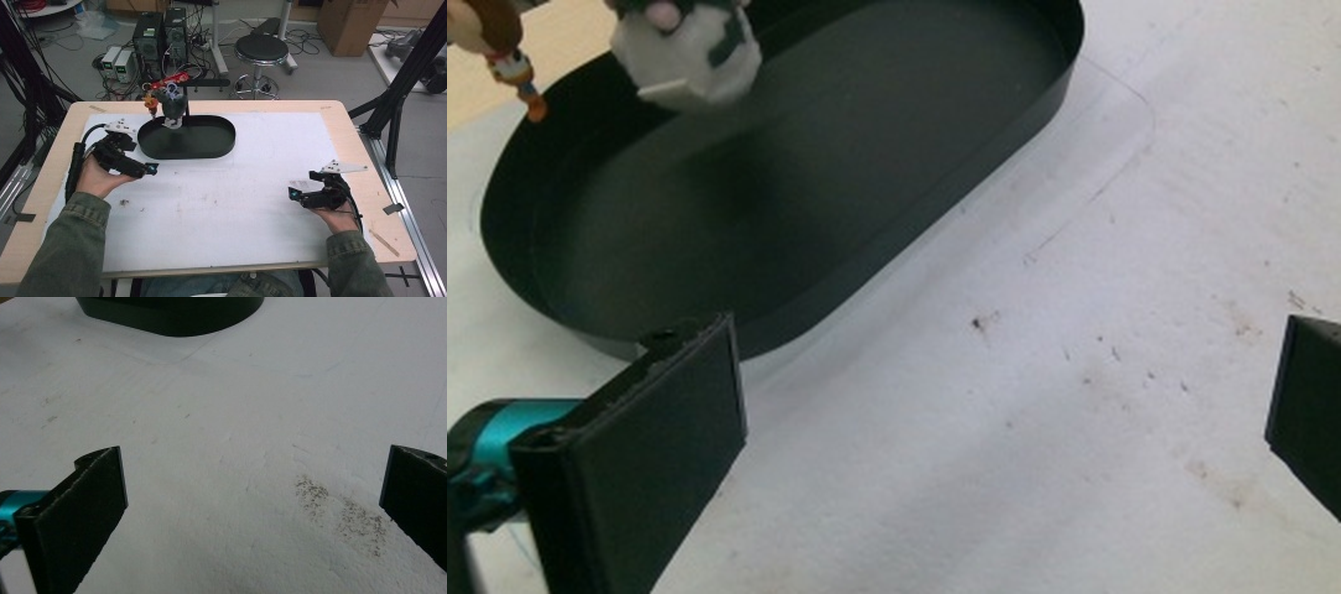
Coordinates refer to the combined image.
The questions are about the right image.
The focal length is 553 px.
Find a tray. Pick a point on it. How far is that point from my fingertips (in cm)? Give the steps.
Where the fingertips would meet: pixel (997, 341), depth: about 11.4 cm
Tray: pixel (793, 191), depth: about 25.3 cm
Ahead = object depth - fingertip depth = 25.3 - 11.4 = 13.9 cm
Right of the fingertips: about -8.1 cm
Down from the fingertips: about -5.9 cm
Distance = sqrt(ahead^2 + right^2 + down^2) = sqrt(13.9^2 + (-8.1)^2 + (-5.9)^2) = 17.1 cm
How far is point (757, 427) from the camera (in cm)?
20.6
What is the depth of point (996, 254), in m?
0.25
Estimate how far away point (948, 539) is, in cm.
19.4
